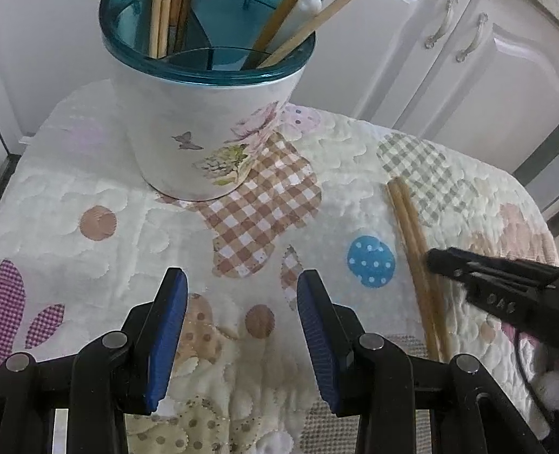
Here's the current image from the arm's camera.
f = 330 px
The surface at <192, 262> is at a depth of 0.206 meters.
The actual distance between the surface at <192, 262> and the surface at <232, 243> is close to 0.031 meters.
The camera sees the surface at <210, 271> at a depth of 0.206 meters.
From the camera's viewpoint, the farther of the surface at <313, 187> and the surface at <232, 243> is the surface at <313, 187>.
Relative to the camera, the surface at <299, 327> is deeper than the surface at <241, 107> by 0.055 meters.
The segment joining the surface at <241, 107> and the surface at <231, 414> has a length of 0.164 meters.
The depth of the surface at <231, 414> is 0.166 meters.
The vector from the surface at <313, 187> to the surface at <299, 327> has a length of 0.111 meters.
